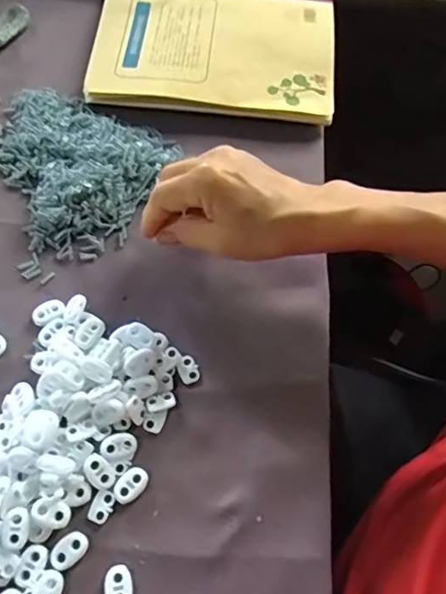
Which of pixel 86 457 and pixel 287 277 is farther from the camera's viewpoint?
pixel 287 277

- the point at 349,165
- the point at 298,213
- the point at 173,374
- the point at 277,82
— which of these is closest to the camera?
the point at 298,213

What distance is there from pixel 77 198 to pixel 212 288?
0.121 metres

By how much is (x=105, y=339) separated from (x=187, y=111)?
0.674 ft

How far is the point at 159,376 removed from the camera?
367 millimetres

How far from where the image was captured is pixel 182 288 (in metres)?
0.396

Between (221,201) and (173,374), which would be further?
(173,374)

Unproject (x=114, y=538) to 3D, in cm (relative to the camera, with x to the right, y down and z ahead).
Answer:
(-6.4, 14.3, 33.3)

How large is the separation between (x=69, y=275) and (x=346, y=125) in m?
0.544

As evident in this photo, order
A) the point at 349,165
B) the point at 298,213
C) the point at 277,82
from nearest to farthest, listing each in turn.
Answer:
the point at 298,213, the point at 277,82, the point at 349,165

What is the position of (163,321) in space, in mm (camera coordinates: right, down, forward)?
(-42, 17, 386)

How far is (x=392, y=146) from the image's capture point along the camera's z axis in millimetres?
787

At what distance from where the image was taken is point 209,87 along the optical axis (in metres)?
0.446

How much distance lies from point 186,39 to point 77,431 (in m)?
0.338

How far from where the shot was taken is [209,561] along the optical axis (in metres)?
0.330

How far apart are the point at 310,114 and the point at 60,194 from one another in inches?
8.34

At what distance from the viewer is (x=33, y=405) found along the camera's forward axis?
353 millimetres

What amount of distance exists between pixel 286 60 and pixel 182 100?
0.338ft

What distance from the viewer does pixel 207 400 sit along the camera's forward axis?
36.5 cm

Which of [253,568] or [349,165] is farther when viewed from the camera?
[349,165]

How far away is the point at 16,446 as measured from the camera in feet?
1.119

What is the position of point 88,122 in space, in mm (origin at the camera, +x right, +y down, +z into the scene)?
(-109, -143, 439)

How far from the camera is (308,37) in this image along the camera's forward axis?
474 mm
